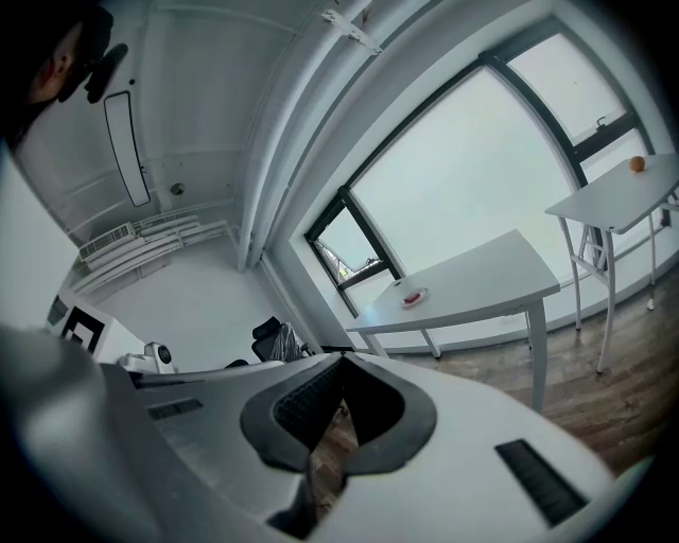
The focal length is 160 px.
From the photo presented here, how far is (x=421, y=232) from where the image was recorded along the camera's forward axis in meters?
1.240

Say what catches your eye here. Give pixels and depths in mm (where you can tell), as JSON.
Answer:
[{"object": "orange", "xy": [638, 163]}, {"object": "plate", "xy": [414, 299], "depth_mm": 665}]

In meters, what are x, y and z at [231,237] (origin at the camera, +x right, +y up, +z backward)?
(-1.677, 0.530, -2.155)

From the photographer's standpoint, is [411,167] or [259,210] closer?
[411,167]

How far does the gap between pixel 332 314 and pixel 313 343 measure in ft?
2.248

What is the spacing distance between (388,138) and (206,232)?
268.7 centimetres

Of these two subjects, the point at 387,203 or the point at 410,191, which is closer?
the point at 410,191

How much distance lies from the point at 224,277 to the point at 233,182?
60.93 inches

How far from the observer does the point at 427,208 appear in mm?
1131

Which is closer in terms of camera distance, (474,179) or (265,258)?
(474,179)

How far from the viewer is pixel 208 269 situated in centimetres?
211.6

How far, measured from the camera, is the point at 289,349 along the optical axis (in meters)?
1.505

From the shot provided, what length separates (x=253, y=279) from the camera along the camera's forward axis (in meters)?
2.480

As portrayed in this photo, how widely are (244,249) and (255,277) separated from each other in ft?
2.507

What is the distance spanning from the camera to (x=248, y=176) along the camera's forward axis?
1.682 metres

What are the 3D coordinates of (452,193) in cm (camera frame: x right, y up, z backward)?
(80.9, 56.7, -96.0)

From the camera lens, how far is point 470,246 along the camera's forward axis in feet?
3.329

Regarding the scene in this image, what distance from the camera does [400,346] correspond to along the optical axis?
1.616 m
